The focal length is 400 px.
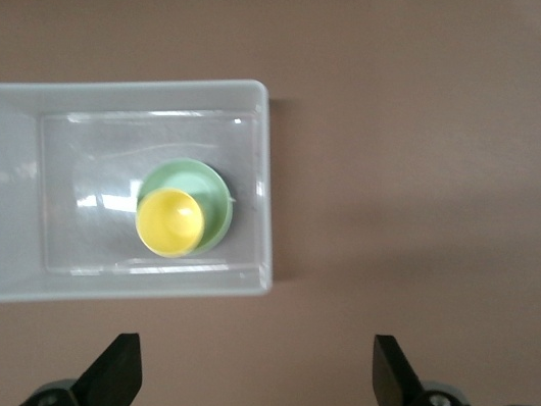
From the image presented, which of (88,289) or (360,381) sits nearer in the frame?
(88,289)

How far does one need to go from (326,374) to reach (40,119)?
522mm

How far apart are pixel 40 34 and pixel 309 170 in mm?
409

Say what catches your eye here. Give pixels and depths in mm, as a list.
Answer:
- box (14,186): 492 mm
- bowl (215,190): 514 mm
- cup (168,221): 471 mm

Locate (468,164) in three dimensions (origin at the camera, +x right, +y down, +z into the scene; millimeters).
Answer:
(278, -54, 547)

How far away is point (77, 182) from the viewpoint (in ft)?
1.78

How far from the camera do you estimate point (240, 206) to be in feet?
1.80

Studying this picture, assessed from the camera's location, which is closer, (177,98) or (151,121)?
(177,98)

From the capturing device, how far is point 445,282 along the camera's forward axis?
1.793ft

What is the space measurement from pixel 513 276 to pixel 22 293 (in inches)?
25.06

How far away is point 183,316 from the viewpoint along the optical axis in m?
0.54

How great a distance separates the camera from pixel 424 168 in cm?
54.7

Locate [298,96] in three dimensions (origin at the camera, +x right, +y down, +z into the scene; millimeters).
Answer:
(39, -147, 546)

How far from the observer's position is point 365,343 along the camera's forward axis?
1.787 ft

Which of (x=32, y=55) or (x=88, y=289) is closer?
(x=88, y=289)

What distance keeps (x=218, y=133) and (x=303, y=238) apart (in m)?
0.18

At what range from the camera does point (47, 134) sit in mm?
542

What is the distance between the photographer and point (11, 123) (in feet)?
1.61
